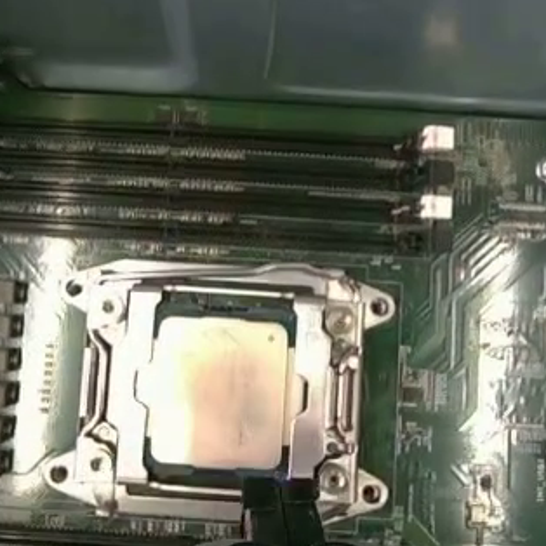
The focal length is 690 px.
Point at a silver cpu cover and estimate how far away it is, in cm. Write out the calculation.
Position in the image: (223, 371)
Edges: (83, 384), (359, 397)
Size in the image = √((359 − 83)² + (397 − 384)²) = 276 px
True size ≈ 8.2 cm
Distance from the camera = focal length × true size / size in the image = 690 × 8.2 / 276 = 20.5 cm
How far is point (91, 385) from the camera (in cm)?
20.7
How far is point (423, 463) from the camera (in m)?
0.207
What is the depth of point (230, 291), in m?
0.208
